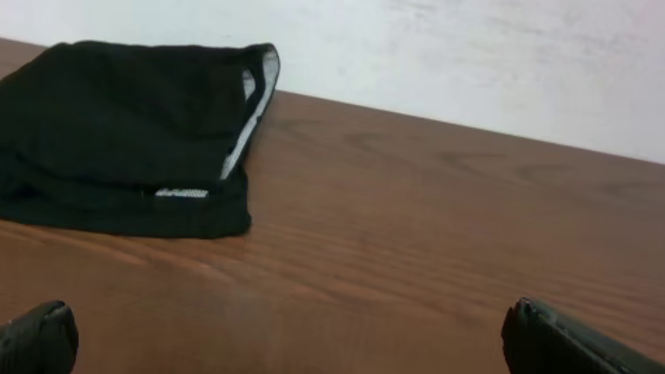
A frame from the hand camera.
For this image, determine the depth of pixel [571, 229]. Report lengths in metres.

0.476

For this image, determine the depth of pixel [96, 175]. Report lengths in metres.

0.333

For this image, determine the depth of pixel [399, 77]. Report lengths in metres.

0.600

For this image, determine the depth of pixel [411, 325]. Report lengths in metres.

0.326

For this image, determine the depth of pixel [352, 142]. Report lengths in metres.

0.532

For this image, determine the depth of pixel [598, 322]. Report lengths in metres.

0.371

